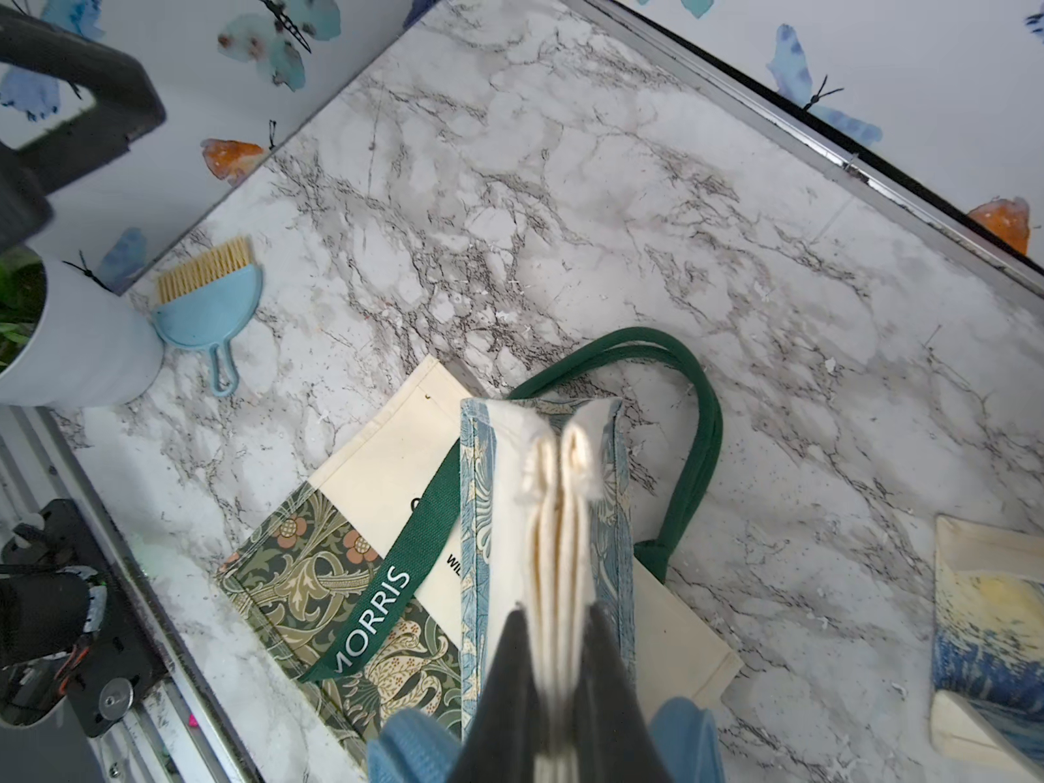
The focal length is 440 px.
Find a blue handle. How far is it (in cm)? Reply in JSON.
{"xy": [216, 349], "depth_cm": 45.1}
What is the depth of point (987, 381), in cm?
36.4
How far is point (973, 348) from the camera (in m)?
0.371
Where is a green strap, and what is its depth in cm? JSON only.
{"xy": [407, 564], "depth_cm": 36.3}
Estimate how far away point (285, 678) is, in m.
0.368
